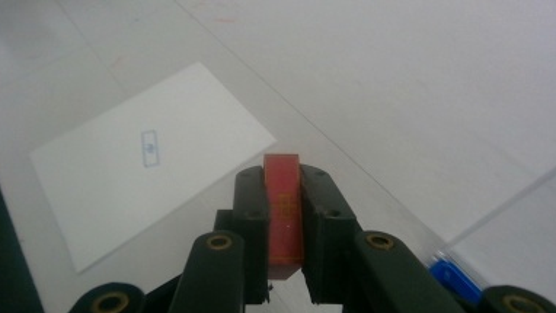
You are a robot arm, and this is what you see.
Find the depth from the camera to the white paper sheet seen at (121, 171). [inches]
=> I'd say 8.5 in.
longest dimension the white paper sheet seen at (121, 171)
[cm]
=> About 14.7 cm, I think.
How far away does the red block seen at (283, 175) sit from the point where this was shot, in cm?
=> It's 10.1 cm away.
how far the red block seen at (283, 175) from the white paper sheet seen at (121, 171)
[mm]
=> About 152 mm.
